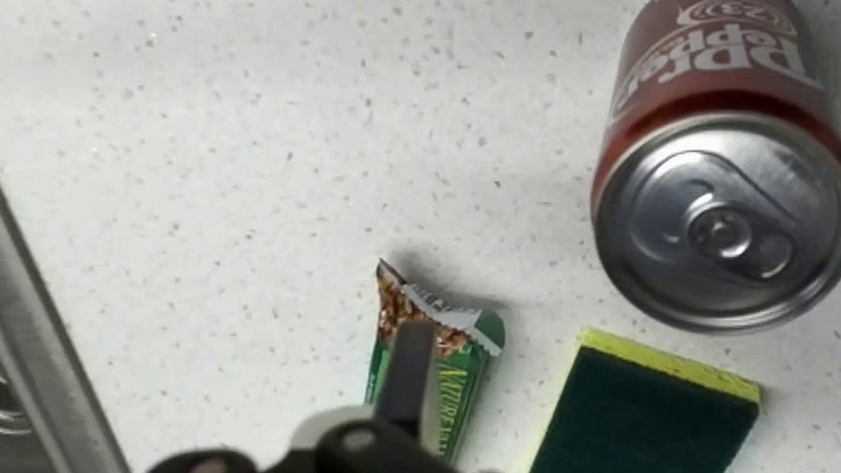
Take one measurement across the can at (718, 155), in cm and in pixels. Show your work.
True size ≈ 4.9 cm
Edge pixels: (591, 199), (832, 116)
Size in the image = sqrt((832 - 591)^2 + (199 - 116)^2) = 255 px
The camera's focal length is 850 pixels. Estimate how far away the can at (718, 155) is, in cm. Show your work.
Depth = focal length * true size / size in the image = 850 * 4.9 / 255 = 16.3 cm
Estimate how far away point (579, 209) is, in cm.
30.0
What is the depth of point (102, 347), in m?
0.39
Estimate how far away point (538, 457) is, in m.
0.35
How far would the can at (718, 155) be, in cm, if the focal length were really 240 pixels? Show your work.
Depth = focal length * true size / size in the image = 240 * 4.9 / 255 = 4.6 cm
